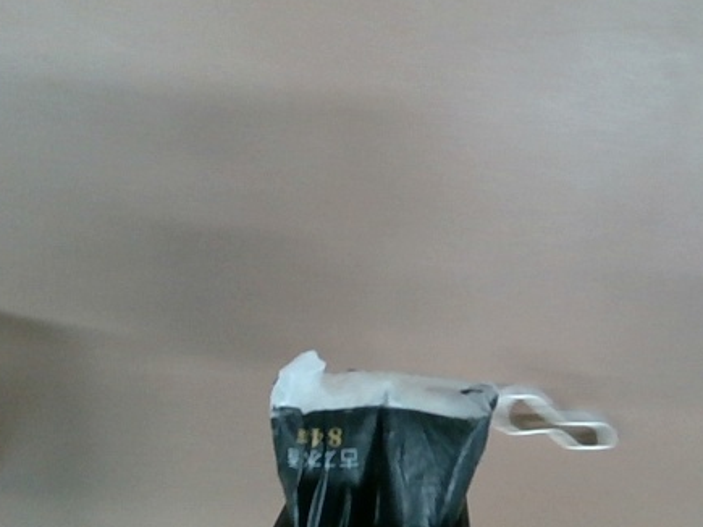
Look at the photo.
Query: how far between the spot at pixel (322, 243) and the spot at pixel (561, 320)
(A) 14.6 cm
(B) 23.4 cm
(C) 60.1 cm
(D) 37.5 cm
Result: A
Query: The spot at pixel (267, 47) and the spot at pixel (101, 307): distance?
(A) 18.4 cm
(B) 6.0 cm
(C) 32.0 cm
(D) 10.5 cm
Result: A
Query: What's the range from the camera to the spot at pixel (561, 320)?
(A) 35.5 cm
(B) 50.6 cm
Result: A
Query: So how far away from us is the spot at pixel (267, 47) in this picture?
(A) 62.5 cm
(B) 34.0 cm
(C) 18.5 cm
(D) 115.0 cm
Result: B
Query: Okay, the spot at pixel (235, 521) versus the spot at pixel (164, 50): which one's closer to the camera?
(A) the spot at pixel (164, 50)
(B) the spot at pixel (235, 521)
Result: A
Query: Depth of the spot at pixel (101, 307) from the viewer?
(A) 39.2 cm
(B) 75.9 cm
Result: A
